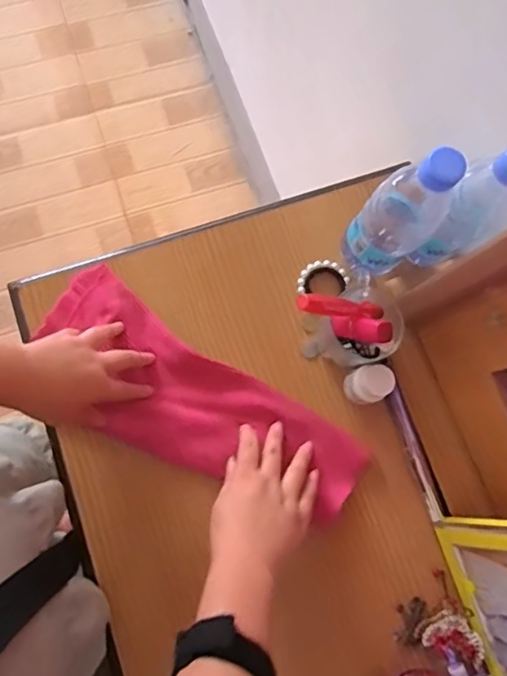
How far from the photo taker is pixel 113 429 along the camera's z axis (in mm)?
558

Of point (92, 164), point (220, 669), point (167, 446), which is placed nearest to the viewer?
point (220, 669)

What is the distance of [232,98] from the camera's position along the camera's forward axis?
1399 millimetres

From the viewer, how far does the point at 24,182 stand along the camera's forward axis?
4.362 ft

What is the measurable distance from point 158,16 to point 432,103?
1.097 meters

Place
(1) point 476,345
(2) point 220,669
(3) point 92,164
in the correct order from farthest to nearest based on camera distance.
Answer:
1. (3) point 92,164
2. (1) point 476,345
3. (2) point 220,669

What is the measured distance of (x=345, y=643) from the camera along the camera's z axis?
606 millimetres

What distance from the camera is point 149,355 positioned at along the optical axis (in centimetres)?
57.1

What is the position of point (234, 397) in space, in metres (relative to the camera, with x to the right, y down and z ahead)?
(-0.021, 0.058, 0.584)

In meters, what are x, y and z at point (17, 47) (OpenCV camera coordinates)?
(-0.632, -0.778, 1.393)

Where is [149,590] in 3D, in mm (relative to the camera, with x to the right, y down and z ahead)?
(-117, 278, 646)

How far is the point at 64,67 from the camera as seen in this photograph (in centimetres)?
140.7

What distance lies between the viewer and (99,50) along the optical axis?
4.662 feet

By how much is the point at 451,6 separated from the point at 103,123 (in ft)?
3.371

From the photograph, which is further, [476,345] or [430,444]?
[430,444]

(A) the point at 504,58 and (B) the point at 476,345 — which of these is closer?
(B) the point at 476,345

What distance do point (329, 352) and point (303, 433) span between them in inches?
3.47

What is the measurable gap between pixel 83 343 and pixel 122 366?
4.3 cm

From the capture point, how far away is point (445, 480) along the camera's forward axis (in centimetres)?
60.2

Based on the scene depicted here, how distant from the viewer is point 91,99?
4.578ft

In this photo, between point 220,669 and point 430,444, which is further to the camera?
point 430,444

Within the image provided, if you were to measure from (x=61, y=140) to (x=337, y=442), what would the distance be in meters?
1.146

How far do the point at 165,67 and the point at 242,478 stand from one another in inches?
49.95
